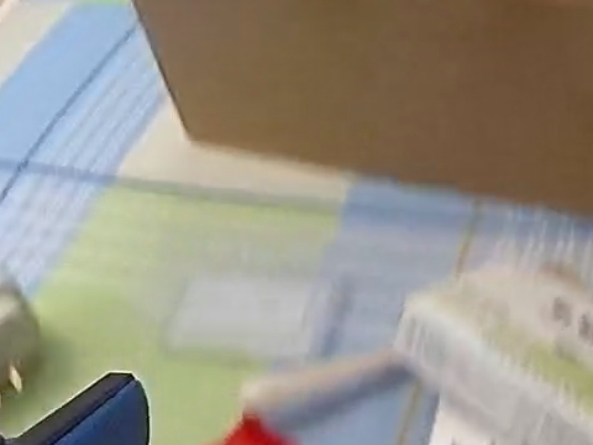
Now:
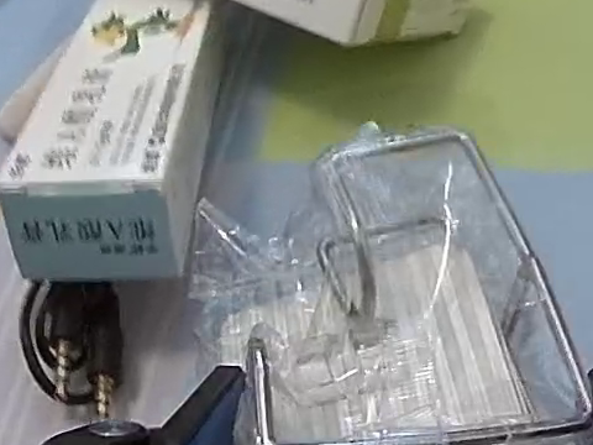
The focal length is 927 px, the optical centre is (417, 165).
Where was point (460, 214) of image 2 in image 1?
out of view
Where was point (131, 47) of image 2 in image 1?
out of view
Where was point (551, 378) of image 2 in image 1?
out of view
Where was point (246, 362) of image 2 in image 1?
out of view
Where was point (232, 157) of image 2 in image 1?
out of view
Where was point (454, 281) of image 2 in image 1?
out of view
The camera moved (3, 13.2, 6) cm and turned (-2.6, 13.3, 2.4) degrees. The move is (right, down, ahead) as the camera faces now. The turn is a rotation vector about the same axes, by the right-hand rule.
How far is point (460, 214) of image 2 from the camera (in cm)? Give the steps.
Match in image 1: out of view, so can't triangulate
Estimated depth ≈ 15.5 cm
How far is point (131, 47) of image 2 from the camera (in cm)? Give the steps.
Match in image 1: out of view, so can't triangulate
Estimated depth ≈ 23.9 cm
